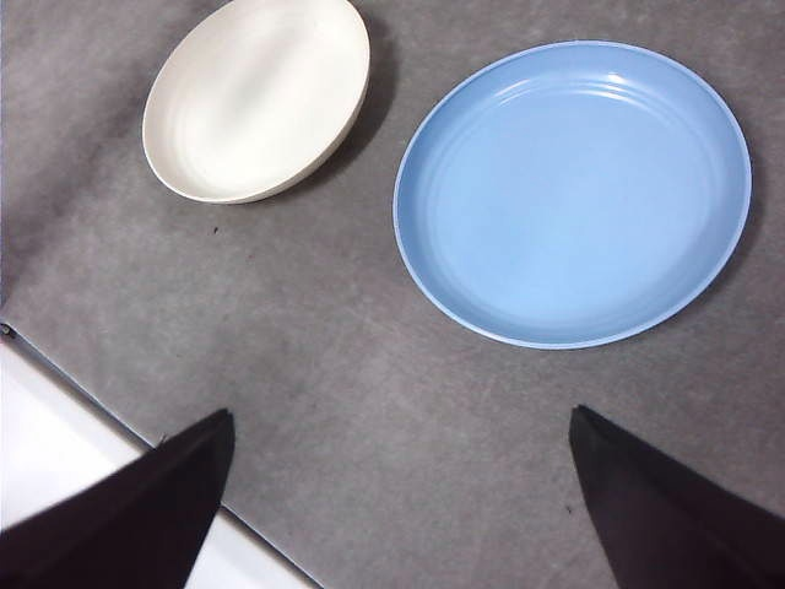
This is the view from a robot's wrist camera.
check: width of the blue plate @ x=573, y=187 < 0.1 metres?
no
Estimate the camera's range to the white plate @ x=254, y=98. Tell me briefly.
0.447 metres.
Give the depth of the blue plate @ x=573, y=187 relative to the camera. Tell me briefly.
0.340 metres, roughly.
